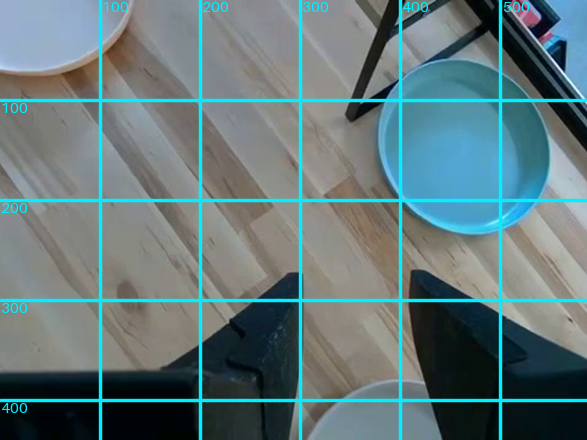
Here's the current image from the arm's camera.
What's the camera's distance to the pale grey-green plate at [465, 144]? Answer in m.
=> 0.410m
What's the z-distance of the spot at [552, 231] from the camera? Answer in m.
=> 0.402m
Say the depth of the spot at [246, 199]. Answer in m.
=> 0.385m
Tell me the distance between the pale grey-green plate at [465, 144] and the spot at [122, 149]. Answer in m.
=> 0.343m
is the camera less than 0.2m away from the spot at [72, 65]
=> No
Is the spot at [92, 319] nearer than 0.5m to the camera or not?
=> Yes
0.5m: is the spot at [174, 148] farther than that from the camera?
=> No
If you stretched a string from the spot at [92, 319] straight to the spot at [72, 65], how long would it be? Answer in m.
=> 0.235m
